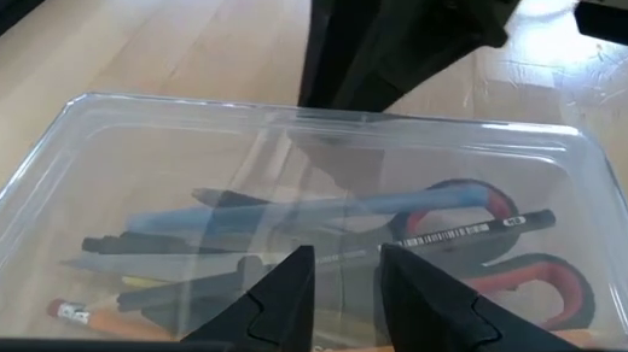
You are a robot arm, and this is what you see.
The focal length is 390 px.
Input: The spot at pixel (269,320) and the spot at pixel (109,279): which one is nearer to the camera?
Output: the spot at pixel (269,320)
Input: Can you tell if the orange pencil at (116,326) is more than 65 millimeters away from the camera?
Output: yes
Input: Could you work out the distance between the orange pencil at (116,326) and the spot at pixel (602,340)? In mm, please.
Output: 141 millimeters
